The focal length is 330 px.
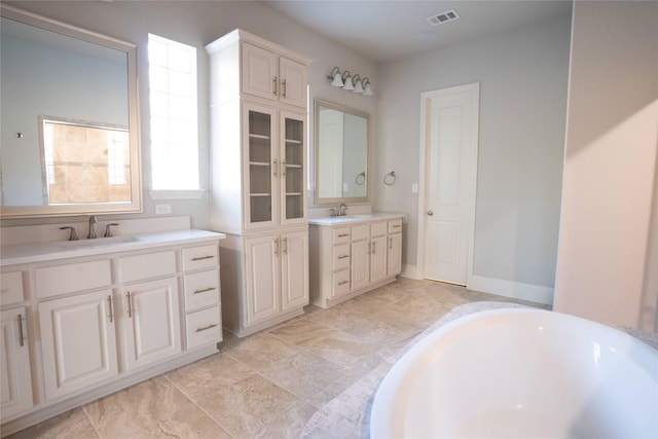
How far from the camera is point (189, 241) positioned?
7.23 ft

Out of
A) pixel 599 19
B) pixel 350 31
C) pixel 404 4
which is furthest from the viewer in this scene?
pixel 350 31

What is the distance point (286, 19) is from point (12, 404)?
3483mm

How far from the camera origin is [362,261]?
3623mm

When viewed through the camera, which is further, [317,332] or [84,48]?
[317,332]

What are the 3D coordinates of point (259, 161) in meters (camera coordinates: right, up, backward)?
(-0.56, 0.47, -2.72)

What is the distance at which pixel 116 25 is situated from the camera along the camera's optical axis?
88.4 inches

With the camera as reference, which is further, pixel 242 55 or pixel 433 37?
pixel 433 37

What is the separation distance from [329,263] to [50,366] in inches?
84.4

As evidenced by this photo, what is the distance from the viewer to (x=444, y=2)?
3006mm

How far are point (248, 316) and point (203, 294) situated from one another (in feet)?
1.54

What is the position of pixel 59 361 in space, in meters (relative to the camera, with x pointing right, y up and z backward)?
(-1.38, -0.73, -1.71)

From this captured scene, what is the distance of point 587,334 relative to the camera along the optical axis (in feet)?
5.03

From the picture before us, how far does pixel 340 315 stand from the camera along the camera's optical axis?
10.4ft

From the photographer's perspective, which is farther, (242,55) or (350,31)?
(350,31)

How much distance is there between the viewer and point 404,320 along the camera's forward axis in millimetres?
3049

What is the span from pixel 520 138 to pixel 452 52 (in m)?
1.29

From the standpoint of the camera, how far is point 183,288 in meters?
2.20

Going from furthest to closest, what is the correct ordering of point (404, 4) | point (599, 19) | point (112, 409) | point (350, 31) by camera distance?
point (350, 31) > point (404, 4) > point (599, 19) > point (112, 409)

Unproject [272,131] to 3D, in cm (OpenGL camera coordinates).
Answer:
(-46, 73, -276)

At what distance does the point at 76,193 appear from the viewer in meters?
2.10

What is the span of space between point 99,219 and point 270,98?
1523 millimetres

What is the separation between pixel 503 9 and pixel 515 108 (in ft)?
3.13
